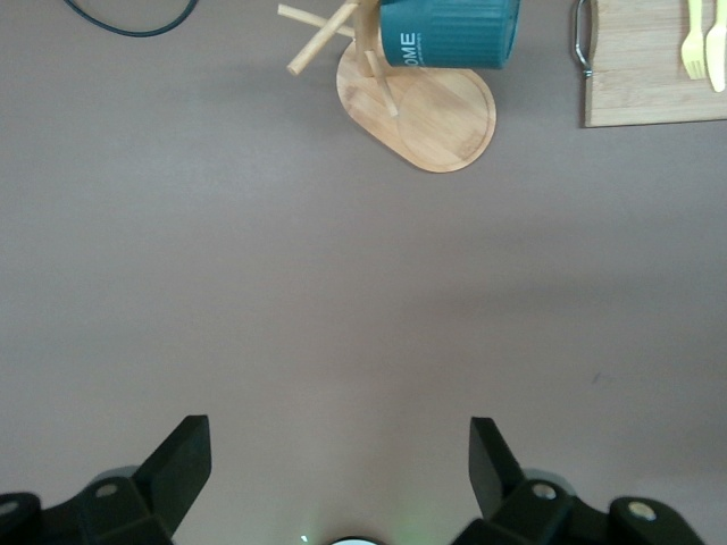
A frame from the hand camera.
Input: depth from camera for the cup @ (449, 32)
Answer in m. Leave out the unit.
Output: 0.34
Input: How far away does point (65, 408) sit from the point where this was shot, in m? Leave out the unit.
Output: 0.66
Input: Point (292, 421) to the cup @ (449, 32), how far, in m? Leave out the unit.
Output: 0.55
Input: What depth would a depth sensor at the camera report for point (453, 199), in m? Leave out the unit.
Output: 0.60
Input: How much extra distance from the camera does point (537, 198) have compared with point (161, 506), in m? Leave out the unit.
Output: 0.48
